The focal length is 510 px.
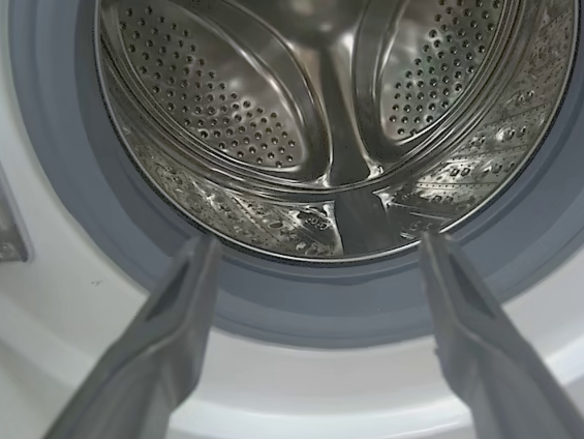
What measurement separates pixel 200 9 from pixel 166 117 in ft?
0.478

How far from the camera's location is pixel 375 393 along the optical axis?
1.269 ft

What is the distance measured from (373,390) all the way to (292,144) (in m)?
0.399

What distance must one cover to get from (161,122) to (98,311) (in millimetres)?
381

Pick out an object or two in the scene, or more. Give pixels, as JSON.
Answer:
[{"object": "porthole", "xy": [308, 249]}]

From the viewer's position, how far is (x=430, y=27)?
2.048ft

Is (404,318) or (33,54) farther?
(404,318)

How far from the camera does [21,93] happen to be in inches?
10.30

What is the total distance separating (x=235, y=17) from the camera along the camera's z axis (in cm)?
59.8

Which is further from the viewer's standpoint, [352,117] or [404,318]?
[352,117]

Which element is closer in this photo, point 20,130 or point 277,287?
point 20,130

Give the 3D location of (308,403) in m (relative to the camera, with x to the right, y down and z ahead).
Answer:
(0.013, 0.140, 0.390)

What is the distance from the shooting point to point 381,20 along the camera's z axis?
0.613 meters

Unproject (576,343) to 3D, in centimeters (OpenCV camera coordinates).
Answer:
(20.7, 9.1, 35.6)

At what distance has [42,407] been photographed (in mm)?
355

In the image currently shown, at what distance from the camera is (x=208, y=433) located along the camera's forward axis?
37.6 centimetres

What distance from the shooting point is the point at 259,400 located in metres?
0.387

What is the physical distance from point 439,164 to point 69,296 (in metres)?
0.500
